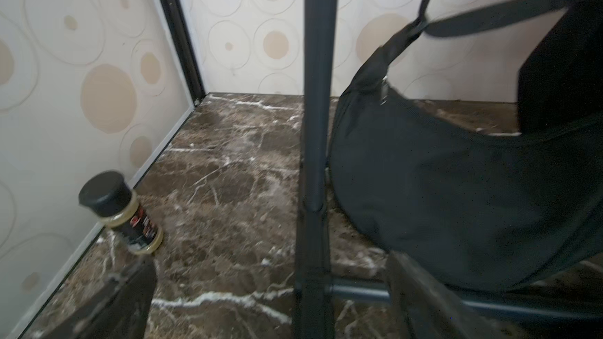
The left/right gap between the gripper fingers and the spice jar measures 15.3 centimetres to the left.
With the gripper as reference, the black bag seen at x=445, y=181 sits to the right.
